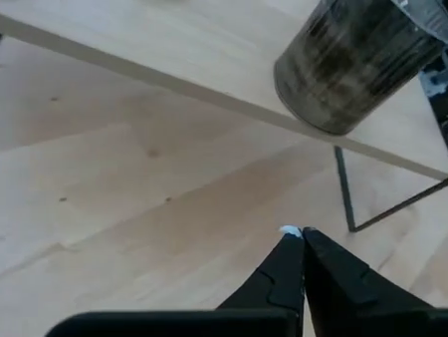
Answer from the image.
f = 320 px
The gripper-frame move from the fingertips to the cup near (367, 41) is 0.04 m to the right, 0.07 m up and 0.09 m forward.
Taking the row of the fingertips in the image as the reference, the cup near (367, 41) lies above it.
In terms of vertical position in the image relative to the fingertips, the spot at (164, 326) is further down.
